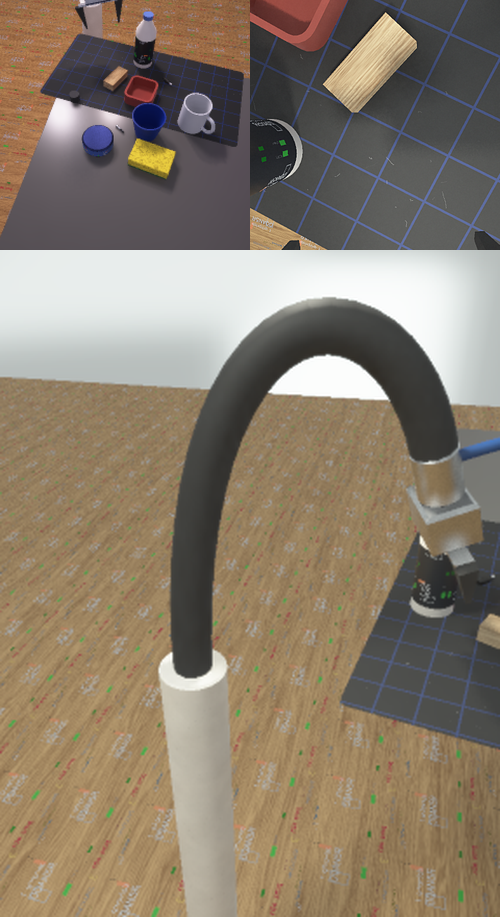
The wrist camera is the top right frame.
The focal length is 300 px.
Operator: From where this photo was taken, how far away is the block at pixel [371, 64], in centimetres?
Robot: 26 centimetres.
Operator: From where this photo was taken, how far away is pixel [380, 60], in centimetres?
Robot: 26 centimetres.
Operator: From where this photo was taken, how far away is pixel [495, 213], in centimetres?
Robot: 28 centimetres.
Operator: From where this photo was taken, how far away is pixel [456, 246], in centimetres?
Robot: 29 centimetres.
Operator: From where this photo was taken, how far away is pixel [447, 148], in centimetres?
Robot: 28 centimetres.
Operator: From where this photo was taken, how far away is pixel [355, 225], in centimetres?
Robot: 30 centimetres.
